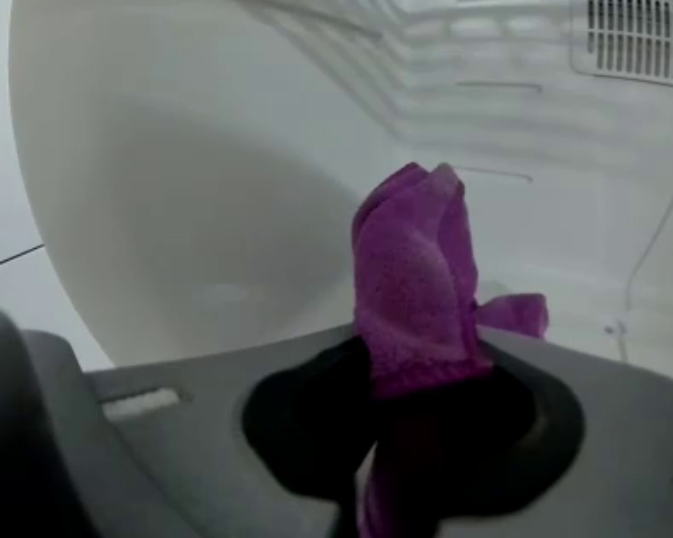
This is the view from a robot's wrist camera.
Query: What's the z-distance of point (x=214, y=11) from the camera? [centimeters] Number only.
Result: 6.8
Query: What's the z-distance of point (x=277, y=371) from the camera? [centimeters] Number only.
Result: 8.3
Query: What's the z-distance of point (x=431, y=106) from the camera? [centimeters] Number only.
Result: 14.3
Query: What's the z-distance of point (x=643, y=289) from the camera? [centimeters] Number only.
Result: 9.8
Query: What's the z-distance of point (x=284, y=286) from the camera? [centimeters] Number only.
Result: 14.1
